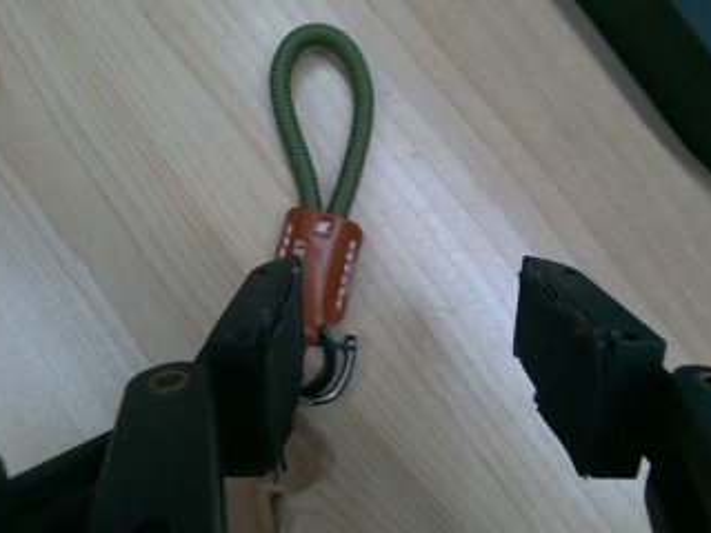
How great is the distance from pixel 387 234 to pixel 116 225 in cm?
8.8

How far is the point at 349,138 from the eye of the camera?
157 mm

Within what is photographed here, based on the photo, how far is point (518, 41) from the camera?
6.57 inches

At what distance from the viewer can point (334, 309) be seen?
14.6 centimetres

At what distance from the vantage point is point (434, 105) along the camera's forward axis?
0.16 m

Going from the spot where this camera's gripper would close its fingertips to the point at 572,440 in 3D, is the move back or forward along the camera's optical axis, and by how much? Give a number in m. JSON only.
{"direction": "back", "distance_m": 0.037}

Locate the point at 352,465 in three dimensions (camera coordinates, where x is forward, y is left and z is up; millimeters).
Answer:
(151, 1, -62)

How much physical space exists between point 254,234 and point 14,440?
0.10m

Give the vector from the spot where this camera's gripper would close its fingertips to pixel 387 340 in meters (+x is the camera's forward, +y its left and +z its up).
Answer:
(0.043, 0.002, -0.017)

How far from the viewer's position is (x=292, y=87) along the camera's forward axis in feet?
0.54

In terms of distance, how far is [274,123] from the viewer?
163 mm

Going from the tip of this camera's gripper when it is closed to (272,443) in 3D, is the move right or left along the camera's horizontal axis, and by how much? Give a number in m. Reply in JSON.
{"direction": "left", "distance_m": 0.025}

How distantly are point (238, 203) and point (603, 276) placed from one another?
4.85 inches

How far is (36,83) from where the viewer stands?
164 mm

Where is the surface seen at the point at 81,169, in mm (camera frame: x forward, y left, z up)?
(161, 90, 32)

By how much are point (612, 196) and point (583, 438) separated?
0.12 m

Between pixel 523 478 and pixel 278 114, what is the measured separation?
0.459 feet

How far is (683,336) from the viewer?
156mm

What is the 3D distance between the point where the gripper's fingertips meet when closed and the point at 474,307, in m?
0.05

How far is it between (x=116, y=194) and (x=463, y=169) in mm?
115

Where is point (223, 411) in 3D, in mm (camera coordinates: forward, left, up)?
(72, 20, -22)

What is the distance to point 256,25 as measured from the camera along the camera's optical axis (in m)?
0.17
